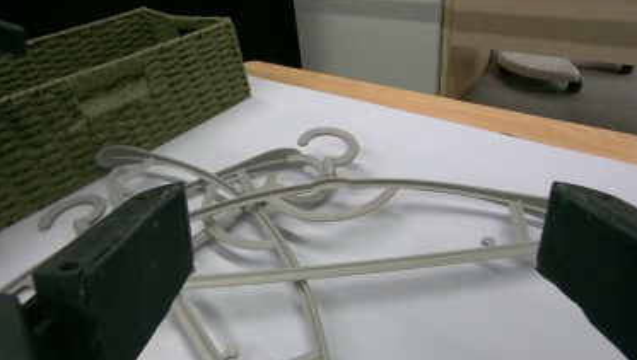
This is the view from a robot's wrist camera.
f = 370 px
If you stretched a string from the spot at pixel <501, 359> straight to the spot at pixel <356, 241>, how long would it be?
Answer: 0.137 m
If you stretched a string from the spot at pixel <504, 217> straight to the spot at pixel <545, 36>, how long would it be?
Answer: 1.223 m
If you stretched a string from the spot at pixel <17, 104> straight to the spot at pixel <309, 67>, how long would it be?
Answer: 1.634 m
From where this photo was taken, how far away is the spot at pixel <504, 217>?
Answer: 0.319 m
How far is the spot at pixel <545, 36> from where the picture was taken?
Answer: 1.233 m
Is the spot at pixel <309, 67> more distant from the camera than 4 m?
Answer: no
